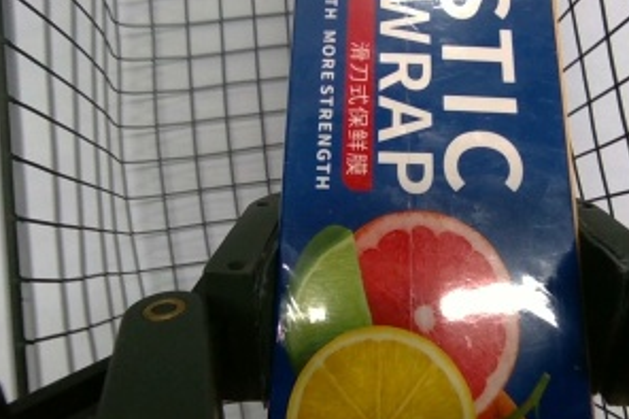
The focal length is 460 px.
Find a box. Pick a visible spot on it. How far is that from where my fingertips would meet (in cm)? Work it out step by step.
Where the fingertips would meet: pixel (413, 227), depth ≈ 11.2 cm
Box: pixel (430, 364), depth ≈ 7.6 cm
Forward = object depth - fingertip depth = 7.6 - 11.2 = -3.6 cm
Right of the fingertips ≈ 0.0 cm
Down from the fingertips ≈ 2.2 cm
Distance = sqrt(forward^2 + right^2 + down^2) = sqrt((-3.6)^2 + 0.0^2 + 2.2^2) = 4.2 cm
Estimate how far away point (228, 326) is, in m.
0.077
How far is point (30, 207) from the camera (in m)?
0.183
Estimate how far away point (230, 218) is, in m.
0.184
